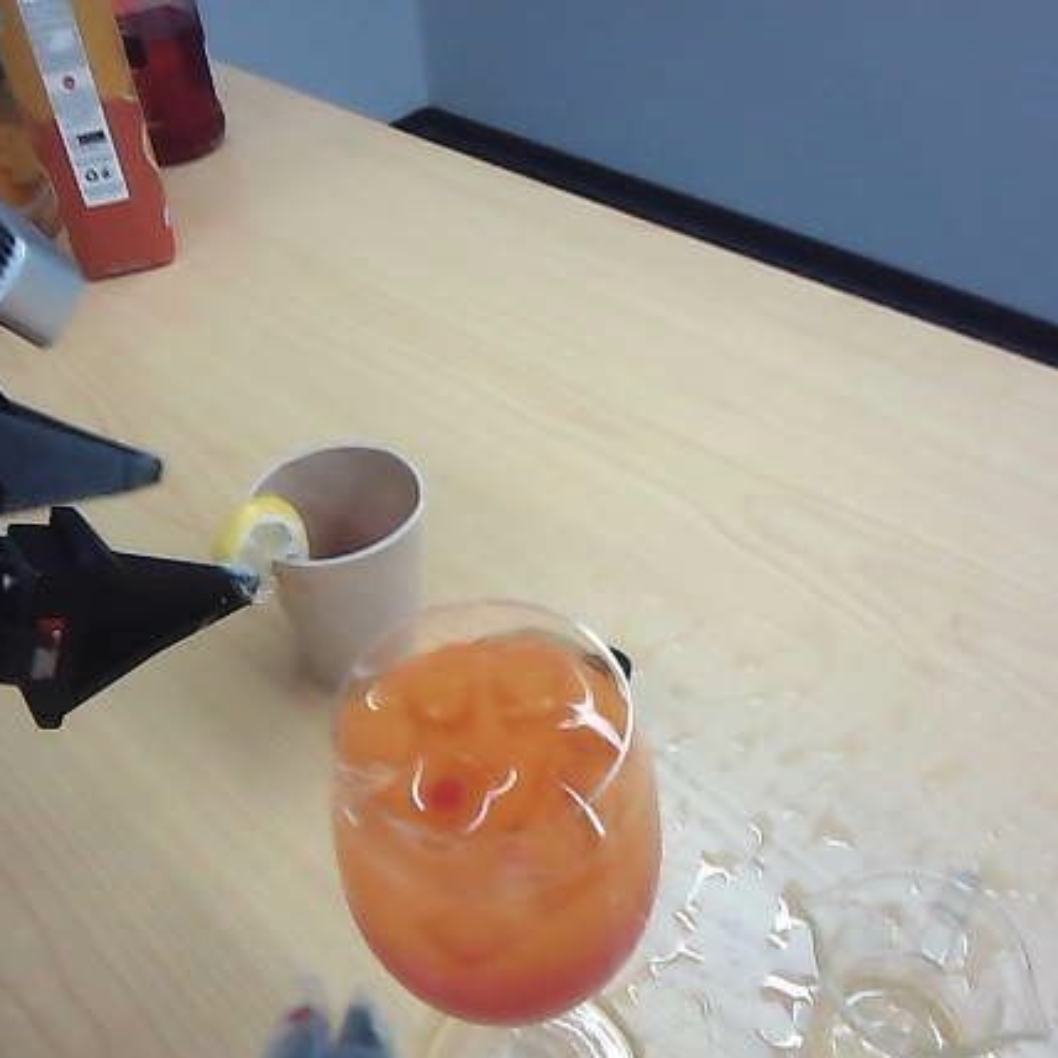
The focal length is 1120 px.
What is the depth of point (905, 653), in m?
0.486
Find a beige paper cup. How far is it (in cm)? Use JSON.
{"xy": [354, 574], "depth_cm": 43.1}
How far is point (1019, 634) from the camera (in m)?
0.487
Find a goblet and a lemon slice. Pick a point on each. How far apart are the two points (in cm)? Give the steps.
Goblet: pixel (495, 816), depth ≈ 23.2 cm
Lemon slice: pixel (268, 527), depth ≈ 43.1 cm
Difference in the image plane ≈ 10.5 cm
Depth difference = 43.1 - 23.2 = 19.9 cm
Total distance = √(difference in the image plane² + depth difference²) = √(10.5² + 19.9²) = 22.5 cm
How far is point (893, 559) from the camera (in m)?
0.525
